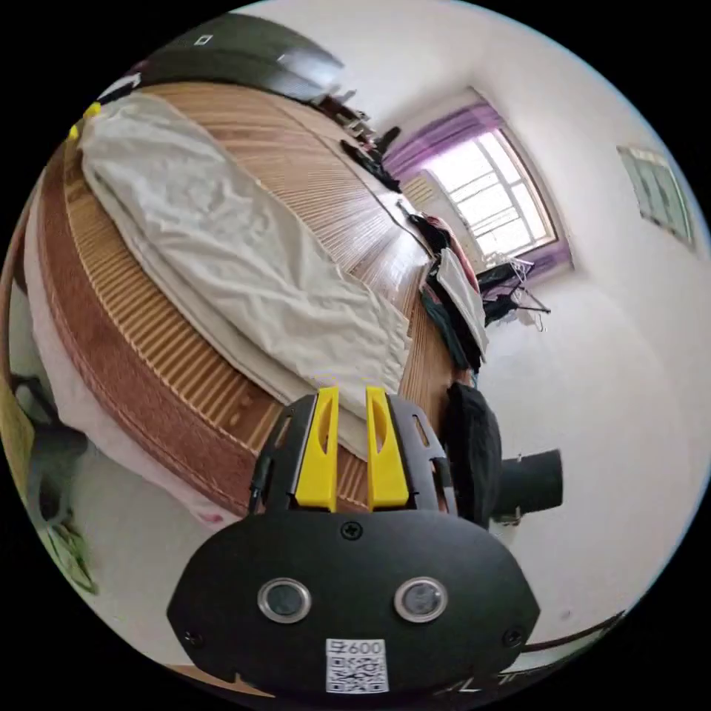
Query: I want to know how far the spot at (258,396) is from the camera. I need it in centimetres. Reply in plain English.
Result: The spot at (258,396) sits about 19.8 cm away.
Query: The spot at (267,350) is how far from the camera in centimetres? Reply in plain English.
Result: The camera is 21.1 cm from the spot at (267,350).
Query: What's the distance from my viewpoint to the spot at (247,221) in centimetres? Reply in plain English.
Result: 24.3 cm.
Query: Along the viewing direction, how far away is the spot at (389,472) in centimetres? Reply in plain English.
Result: Depth: 6.6 cm.
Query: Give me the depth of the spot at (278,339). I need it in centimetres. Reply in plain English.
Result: Somewhere near 22.6 cm.
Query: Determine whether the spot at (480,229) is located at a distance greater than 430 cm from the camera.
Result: no
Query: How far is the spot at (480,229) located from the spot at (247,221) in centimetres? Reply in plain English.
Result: I'd say 403.8 cm.
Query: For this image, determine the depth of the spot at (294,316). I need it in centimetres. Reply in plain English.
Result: Depth: 24.9 cm.
